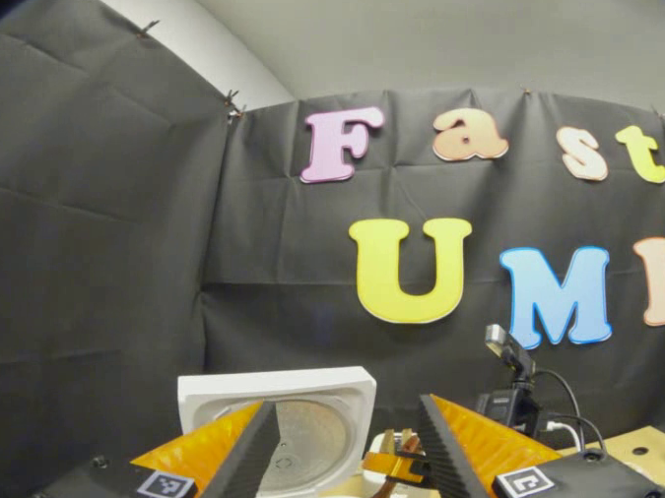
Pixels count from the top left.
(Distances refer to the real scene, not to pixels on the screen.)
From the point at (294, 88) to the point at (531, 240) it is 2.37 metres.
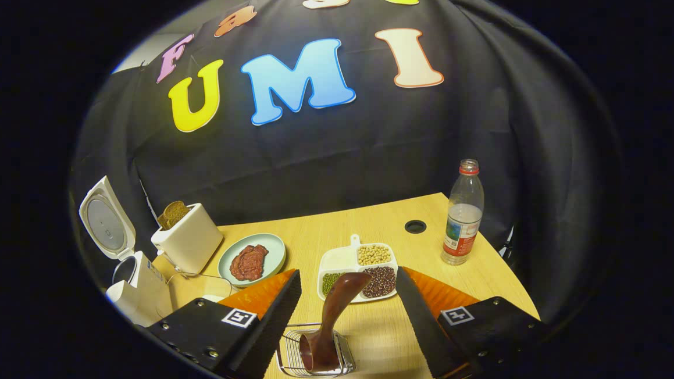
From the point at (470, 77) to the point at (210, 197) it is 1.10 metres.
